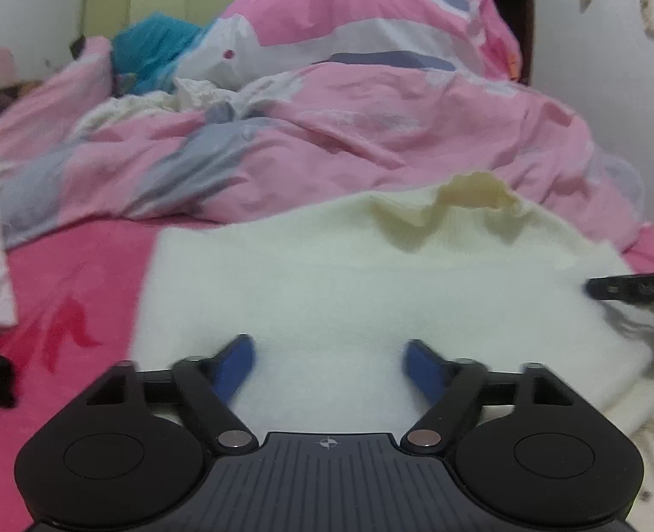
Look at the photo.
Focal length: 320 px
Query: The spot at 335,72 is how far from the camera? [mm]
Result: 386 millimeters.
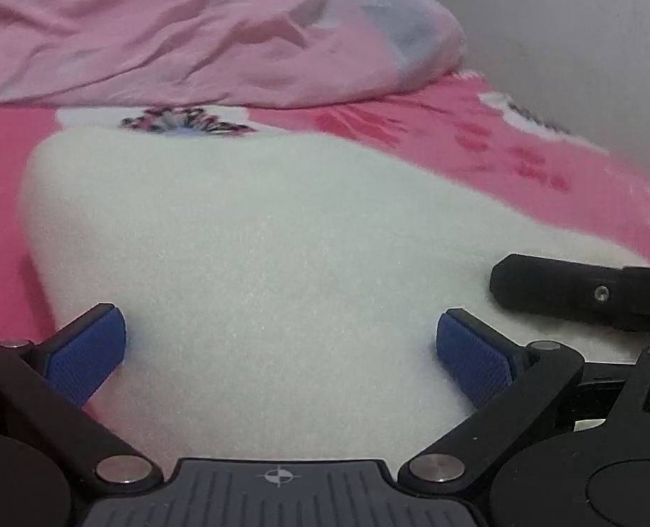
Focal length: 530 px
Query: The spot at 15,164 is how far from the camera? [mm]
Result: 356 millimeters.
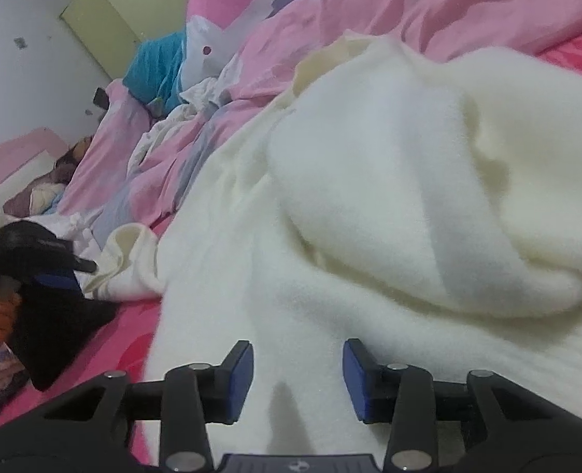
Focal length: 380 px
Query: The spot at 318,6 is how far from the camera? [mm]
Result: 481 millimeters.
